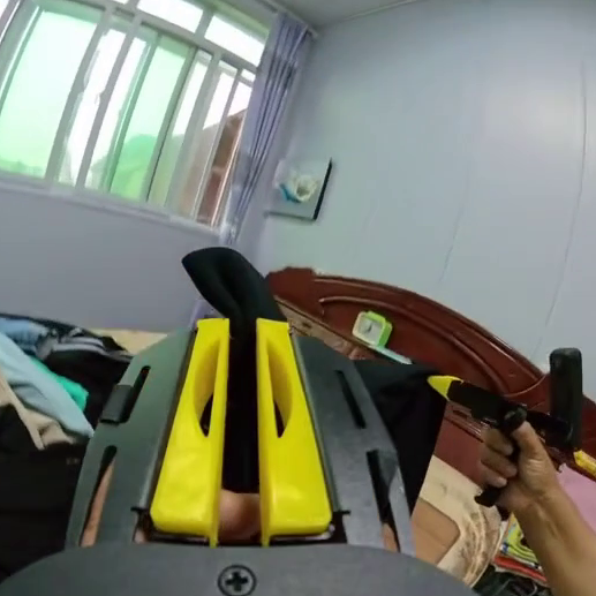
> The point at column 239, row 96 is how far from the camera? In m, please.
2.5 m
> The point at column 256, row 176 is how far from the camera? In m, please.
2.6 m
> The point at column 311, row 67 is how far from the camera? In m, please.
2.5 m
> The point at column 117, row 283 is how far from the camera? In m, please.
2.0 m
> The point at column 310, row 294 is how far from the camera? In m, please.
2.0 m
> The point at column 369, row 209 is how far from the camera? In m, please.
2.0 m
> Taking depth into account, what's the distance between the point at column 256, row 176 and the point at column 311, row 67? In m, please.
1.1 m
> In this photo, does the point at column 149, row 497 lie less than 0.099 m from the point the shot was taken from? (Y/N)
Y
